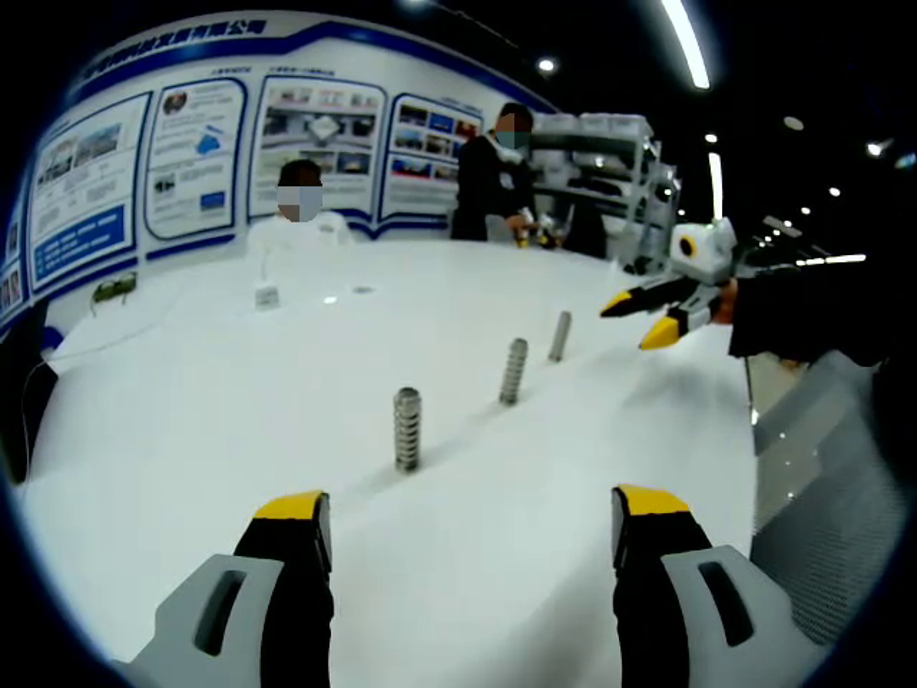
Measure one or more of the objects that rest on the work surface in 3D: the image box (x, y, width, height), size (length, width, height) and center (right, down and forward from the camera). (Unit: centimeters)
1. silver metal spring: [394, 387, 27, 85]; [1.4, 0.8, 5.8]; [-2.9, 5.3, 16.7] cm

